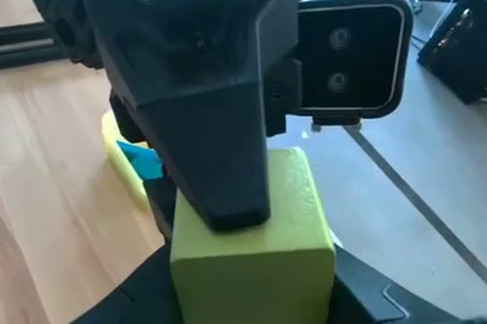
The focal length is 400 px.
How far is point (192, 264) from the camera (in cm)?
7.9
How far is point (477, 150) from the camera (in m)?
2.25
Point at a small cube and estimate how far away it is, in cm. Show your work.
Position in the image: (251, 273)
Edges: (171, 251), (331, 240)
Size in the image = √((331 - 171)² + (251 - 240)²) = 160 px
Physical size ≈ 3.1 cm
Distance = focal length × physical size / size in the image = 400 × 3.1 / 160 = 7.8 cm
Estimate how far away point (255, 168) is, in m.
0.09
